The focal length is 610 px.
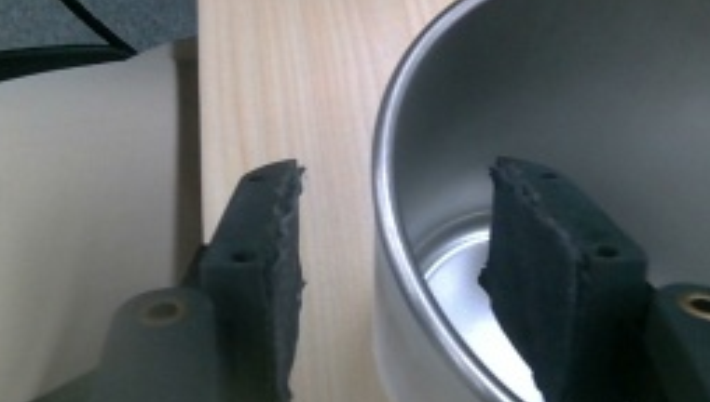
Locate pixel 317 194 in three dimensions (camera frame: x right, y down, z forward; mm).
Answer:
(-12, -2, 197)

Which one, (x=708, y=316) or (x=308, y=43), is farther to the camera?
(x=308, y=43)

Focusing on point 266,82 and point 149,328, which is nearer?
point 149,328

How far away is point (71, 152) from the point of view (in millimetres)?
295

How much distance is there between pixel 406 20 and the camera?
0.23 metres

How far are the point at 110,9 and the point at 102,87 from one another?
34.28 inches

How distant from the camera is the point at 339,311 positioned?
7.09 inches

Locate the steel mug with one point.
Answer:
(658, 244)

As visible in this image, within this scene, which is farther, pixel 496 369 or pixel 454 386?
pixel 496 369

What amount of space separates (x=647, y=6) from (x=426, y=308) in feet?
0.23

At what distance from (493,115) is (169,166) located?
211 mm

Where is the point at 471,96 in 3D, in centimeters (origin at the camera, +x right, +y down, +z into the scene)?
(2.4, -2.2, 12.5)

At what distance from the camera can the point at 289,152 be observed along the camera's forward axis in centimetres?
20.5

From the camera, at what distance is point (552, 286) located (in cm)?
8.1

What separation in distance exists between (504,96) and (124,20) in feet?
3.56

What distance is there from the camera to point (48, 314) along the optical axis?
278mm

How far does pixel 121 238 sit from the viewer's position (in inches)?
11.45

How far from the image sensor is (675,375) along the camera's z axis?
0.204ft
